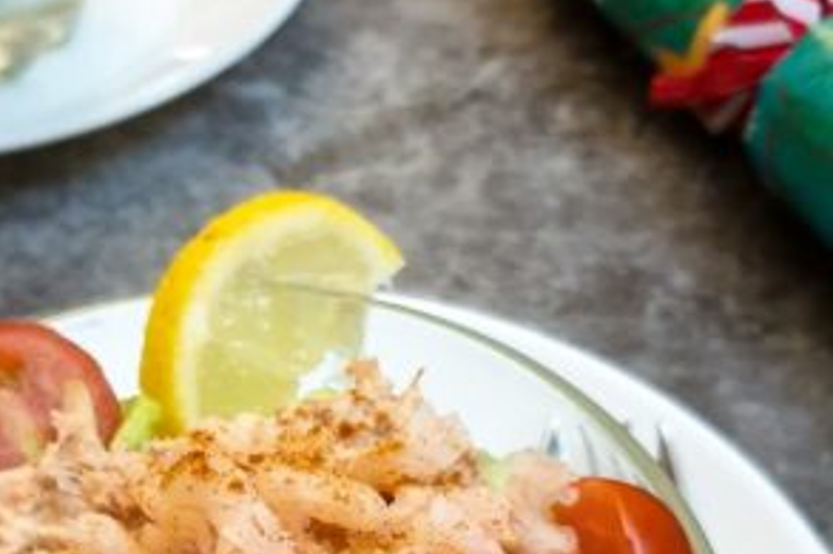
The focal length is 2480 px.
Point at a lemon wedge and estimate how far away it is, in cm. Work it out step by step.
Pixel: (260, 305)
Edge pixels: (149, 396), (365, 220)
Size in pixels = sqrt((365 - 149)**2 + (396 - 220)**2) = 279 px
Actual size ~ 4.9 cm
Distance = focal length * actual size / size in pixels = 2480 * 4.9 / 279 = 43.6 cm
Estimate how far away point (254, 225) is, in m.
0.427
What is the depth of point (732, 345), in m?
0.560
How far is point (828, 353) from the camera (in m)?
0.556
